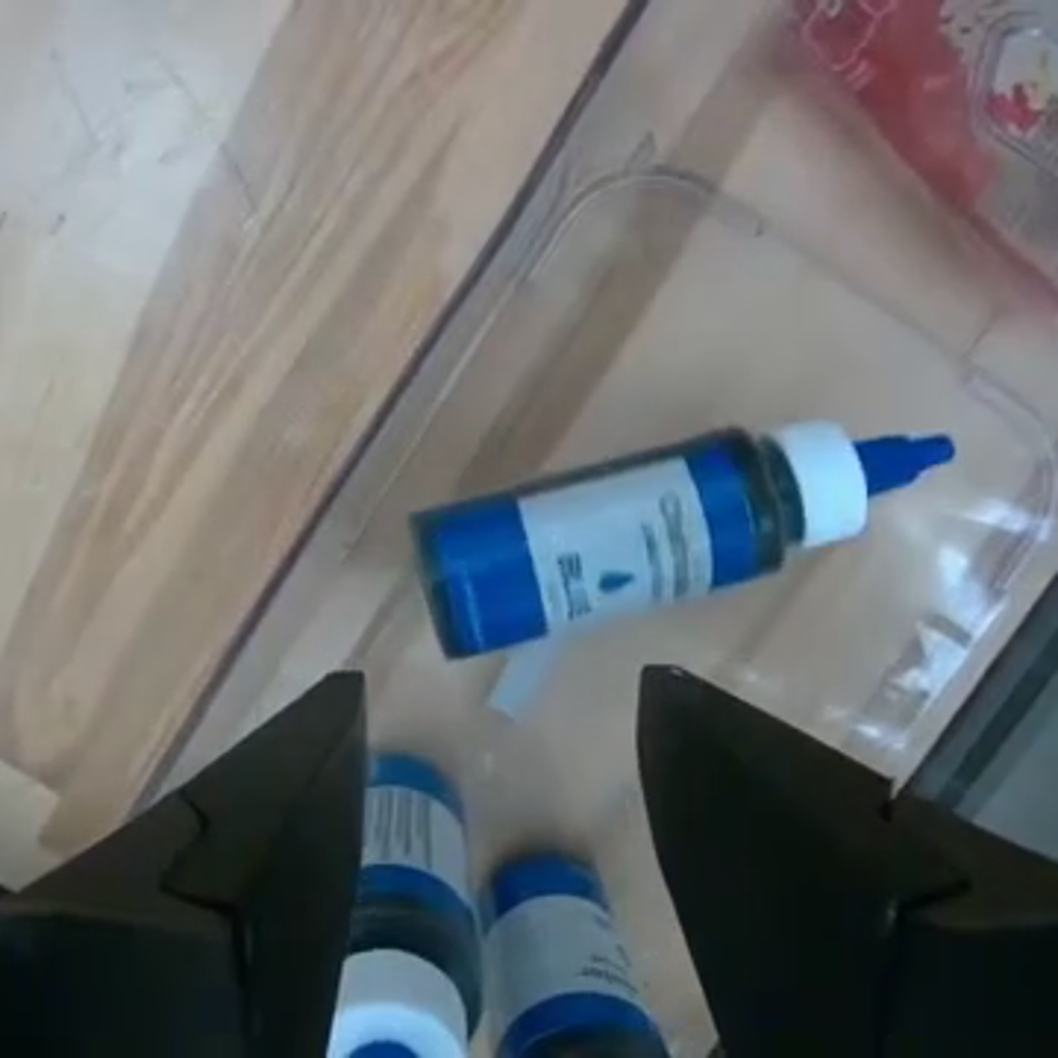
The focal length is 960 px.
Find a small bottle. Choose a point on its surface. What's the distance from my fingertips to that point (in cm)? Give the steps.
Where the fingertips would meet: pixel (515, 706), depth ≈ 11.0 cm
Small bottle: pixel (612, 542), depth ≈ 19.7 cm
Ahead = object depth - fingertip depth = 19.7 - 11.0 = 8.7 cm
Right of the fingertips ≈ 2.8 cm
Down from the fingertips ≈ -1.9 cm
Straight-line distance = sqrt(ahead^2 + right^2 + down^2) = sqrt(8.7^2 + 2.8^2 + (-1.9)^2) = 9.3 cm
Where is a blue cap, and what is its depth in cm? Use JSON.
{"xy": [900, 456], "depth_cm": 20.8}
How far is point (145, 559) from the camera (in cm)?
23.9
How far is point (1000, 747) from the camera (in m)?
0.250
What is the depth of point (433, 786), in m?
0.237
